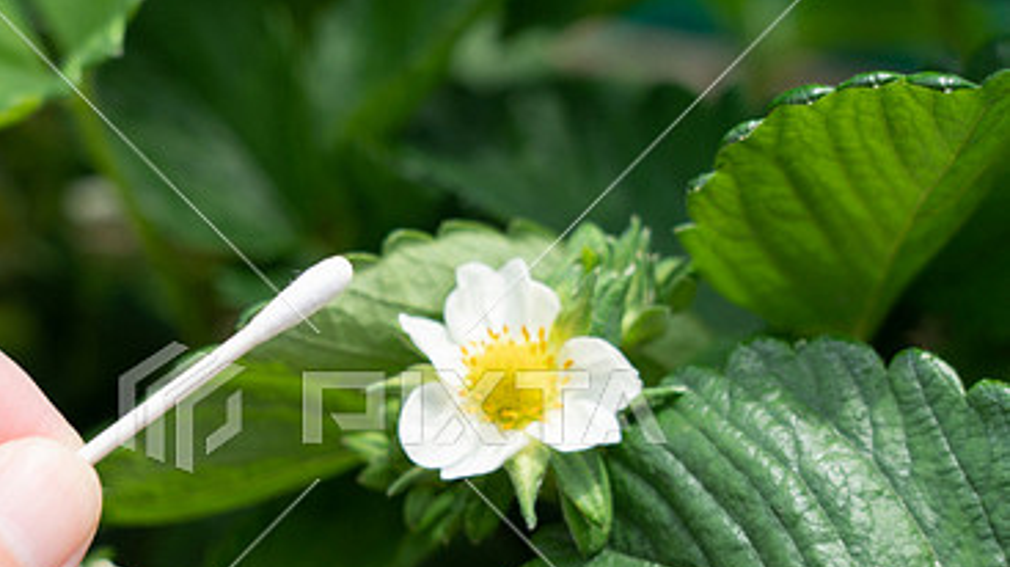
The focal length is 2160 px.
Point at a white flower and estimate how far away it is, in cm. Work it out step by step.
Location: (507, 378)
Endpoints: (408, 397), (631, 367)
Apparent size = √((631 - 408)² + (397 - 367)²) = 225 px
Actual size ≈ 2.9 cm
Depth = focal length × actual size / apparent size = 2160 × 2.9 / 225 = 27.8 cm
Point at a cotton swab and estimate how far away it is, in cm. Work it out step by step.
Location: (229, 350)
Endpoints: (83, 458), (348, 262)
Apparent size = √((348 - 83)² + (458 - 262)²) = 330 px
Actual size ≈ 4.1 cm
Depth = focal length × actual size / apparent size = 2160 × 4.1 / 330 = 26.8 cm
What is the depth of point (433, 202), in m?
0.36
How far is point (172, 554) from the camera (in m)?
0.37
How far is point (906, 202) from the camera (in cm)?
28.4
